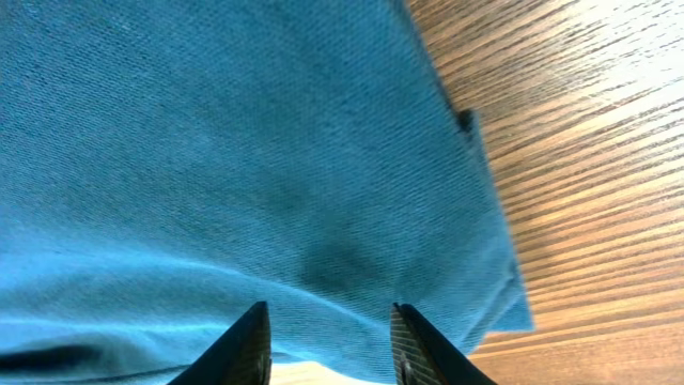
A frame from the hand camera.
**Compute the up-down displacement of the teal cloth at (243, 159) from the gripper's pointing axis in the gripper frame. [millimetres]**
Up: 35 mm.

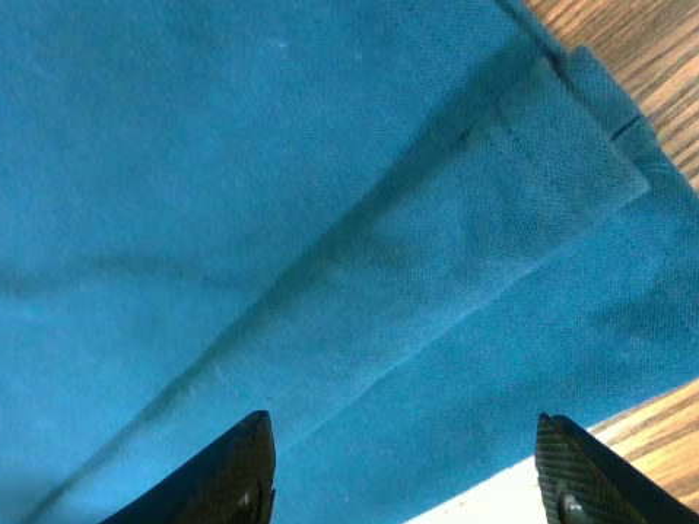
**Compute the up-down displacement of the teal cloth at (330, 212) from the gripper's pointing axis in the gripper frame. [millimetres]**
Up: 16 mm.

